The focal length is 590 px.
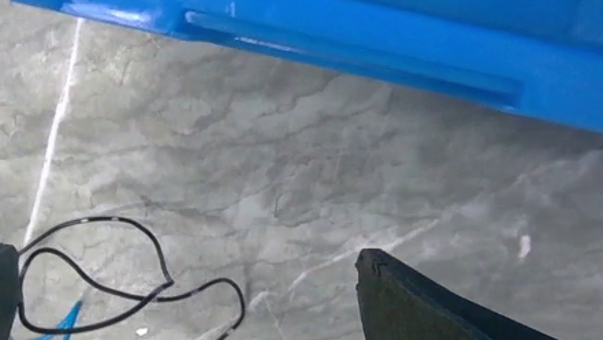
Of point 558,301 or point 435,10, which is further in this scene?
point 558,301

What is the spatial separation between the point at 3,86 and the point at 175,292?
0.090 m

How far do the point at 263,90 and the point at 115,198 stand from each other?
61mm

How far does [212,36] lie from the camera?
13.6cm

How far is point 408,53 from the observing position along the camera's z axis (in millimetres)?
131

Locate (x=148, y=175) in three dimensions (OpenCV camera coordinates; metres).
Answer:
(-0.051, 0.002, 0.191)

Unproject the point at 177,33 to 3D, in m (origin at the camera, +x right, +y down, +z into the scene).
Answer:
(-0.027, -0.030, 0.129)

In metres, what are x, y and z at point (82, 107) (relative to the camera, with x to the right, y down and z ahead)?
(-0.071, -0.021, 0.186)

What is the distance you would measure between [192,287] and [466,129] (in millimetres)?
102

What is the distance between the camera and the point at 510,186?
0.639 ft

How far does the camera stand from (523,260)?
7.88 inches

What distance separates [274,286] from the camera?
200mm

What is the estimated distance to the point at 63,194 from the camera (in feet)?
0.628

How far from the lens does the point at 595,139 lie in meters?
0.193

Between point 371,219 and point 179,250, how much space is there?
64 millimetres

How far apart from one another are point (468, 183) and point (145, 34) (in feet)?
0.363

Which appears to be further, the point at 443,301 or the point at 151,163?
the point at 151,163

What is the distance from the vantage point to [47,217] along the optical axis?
19.3 cm

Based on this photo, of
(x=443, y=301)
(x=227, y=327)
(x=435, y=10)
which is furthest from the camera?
(x=227, y=327)

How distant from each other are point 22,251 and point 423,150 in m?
0.139

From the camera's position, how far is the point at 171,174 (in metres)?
0.191

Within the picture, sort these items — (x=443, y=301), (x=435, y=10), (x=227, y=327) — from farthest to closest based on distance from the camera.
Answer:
(x=227, y=327)
(x=435, y=10)
(x=443, y=301)
